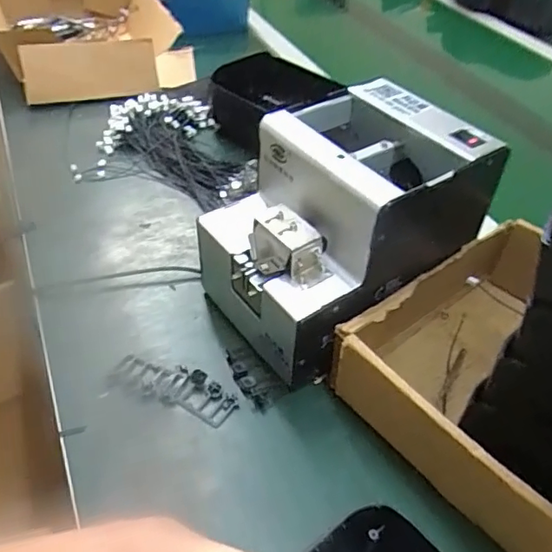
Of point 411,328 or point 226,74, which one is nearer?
point 411,328

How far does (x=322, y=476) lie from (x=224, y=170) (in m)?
0.331

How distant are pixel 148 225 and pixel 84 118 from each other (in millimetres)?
231

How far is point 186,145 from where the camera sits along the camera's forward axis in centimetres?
60.0

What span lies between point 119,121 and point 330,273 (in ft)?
1.206

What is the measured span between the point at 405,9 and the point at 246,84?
821 millimetres

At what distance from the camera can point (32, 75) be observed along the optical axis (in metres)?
0.672

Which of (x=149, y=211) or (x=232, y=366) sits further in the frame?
(x=149, y=211)

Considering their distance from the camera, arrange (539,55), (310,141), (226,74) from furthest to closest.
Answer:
(539,55) > (226,74) > (310,141)

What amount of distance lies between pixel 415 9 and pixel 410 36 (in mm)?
62

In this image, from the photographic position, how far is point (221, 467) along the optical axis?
34.7cm

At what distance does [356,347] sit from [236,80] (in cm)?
41.4

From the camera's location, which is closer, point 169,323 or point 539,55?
point 169,323

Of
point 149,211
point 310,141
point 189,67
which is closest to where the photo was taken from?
point 310,141

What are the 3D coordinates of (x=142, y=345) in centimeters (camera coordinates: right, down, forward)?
(-10.1, 5.2, 41.1)

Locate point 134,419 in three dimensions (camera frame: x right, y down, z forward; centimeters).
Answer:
(-9.6, 9.7, 36.7)

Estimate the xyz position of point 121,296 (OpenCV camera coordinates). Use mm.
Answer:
(-128, 17, 450)

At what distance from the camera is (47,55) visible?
66.4cm

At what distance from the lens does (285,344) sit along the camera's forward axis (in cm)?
37.4

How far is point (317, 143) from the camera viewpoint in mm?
361

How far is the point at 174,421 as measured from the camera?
368 millimetres

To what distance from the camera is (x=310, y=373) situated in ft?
1.283

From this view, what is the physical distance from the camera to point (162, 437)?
0.358m
